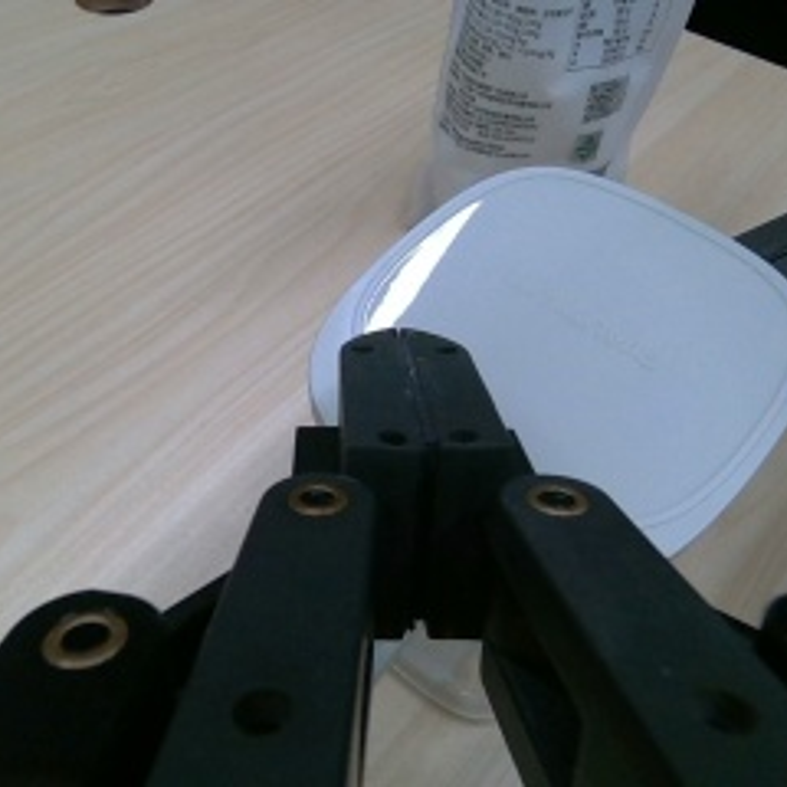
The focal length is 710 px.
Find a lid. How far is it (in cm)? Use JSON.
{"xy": [634, 329], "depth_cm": 12.2}
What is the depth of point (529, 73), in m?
0.242
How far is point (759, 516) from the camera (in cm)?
24.5
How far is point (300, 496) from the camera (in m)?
0.076
